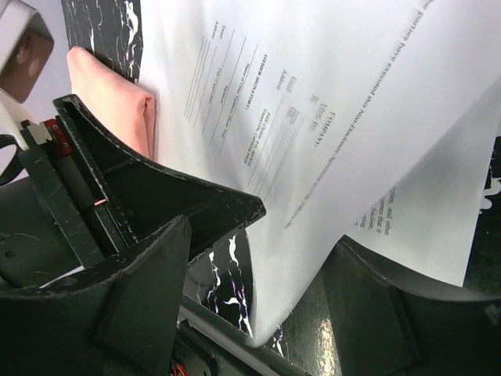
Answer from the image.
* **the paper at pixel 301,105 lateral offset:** right: 1.2 in
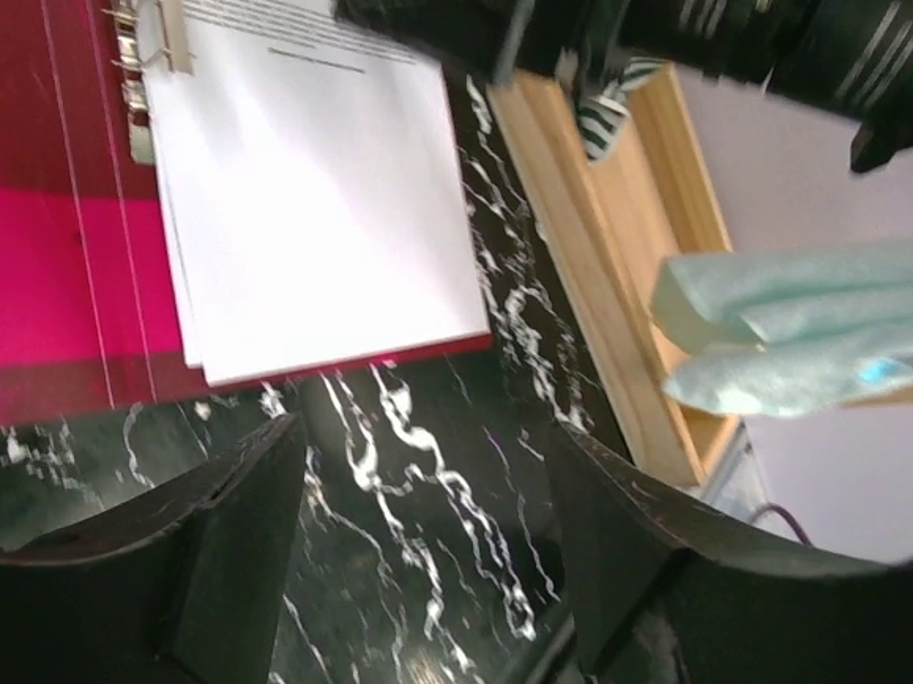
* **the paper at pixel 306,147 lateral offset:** left: 2.9 in
